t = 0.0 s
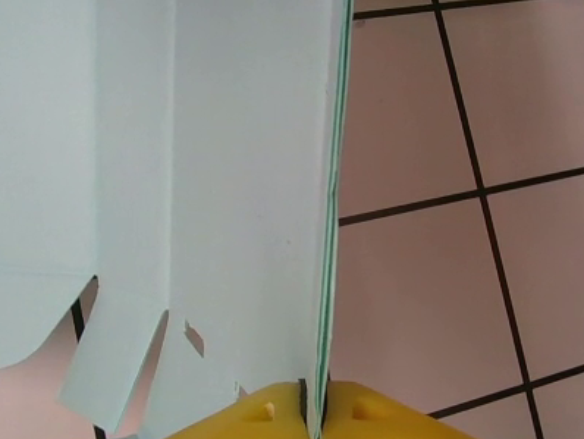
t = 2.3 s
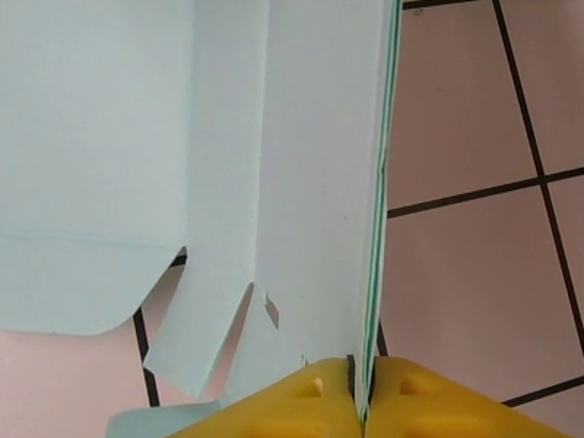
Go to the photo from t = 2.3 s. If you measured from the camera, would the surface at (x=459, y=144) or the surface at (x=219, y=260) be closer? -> The surface at (x=219, y=260).
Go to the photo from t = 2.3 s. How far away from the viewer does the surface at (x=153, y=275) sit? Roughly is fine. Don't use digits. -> Twenty-four centimetres.
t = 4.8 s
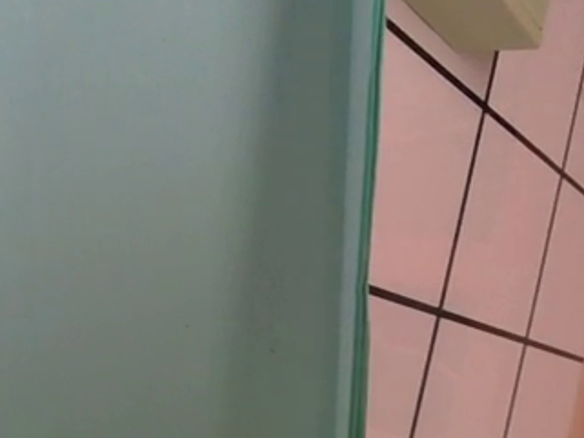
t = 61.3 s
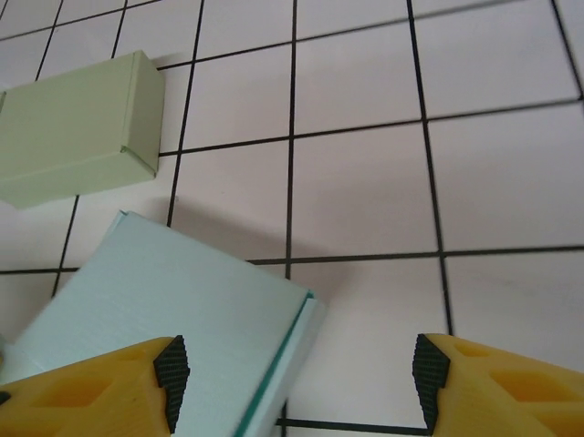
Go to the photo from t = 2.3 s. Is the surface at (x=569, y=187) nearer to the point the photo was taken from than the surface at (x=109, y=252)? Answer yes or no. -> No.
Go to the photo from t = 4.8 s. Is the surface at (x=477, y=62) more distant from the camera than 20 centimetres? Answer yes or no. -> Yes.
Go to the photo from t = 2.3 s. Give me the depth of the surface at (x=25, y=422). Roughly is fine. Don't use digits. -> Twenty-four centimetres.
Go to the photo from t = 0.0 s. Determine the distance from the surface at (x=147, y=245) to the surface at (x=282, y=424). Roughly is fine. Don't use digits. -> Fourteen centimetres.
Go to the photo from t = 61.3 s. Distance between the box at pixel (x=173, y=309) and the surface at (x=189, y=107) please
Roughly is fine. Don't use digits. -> Twenty centimetres.
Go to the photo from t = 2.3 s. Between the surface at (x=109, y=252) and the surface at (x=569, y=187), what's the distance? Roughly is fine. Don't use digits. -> Twenty-two centimetres.
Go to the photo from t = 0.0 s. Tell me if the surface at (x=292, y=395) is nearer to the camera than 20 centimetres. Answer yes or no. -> Yes.
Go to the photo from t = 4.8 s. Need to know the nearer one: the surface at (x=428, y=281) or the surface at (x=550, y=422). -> The surface at (x=428, y=281).
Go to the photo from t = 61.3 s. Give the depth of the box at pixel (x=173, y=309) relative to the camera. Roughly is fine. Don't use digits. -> Twenty-one centimetres.
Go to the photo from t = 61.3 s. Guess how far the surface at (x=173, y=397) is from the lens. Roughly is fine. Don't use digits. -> Nine centimetres.
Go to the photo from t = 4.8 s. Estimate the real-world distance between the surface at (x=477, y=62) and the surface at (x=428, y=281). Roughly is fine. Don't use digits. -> Ten centimetres.
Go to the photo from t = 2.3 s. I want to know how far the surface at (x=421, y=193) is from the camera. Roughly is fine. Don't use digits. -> Twenty-seven centimetres.
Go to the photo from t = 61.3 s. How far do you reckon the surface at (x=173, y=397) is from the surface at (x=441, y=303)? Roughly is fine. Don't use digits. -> Eighteen centimetres.
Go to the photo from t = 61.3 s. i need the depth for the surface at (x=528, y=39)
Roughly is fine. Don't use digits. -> Twenty-six centimetres.
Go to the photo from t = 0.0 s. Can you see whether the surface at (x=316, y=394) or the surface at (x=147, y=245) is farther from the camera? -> The surface at (x=147, y=245).
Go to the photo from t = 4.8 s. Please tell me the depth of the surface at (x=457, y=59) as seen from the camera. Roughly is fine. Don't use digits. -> Thirty-two centimetres.
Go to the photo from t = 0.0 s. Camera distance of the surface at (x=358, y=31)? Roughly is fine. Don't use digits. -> Twenty-nine centimetres.
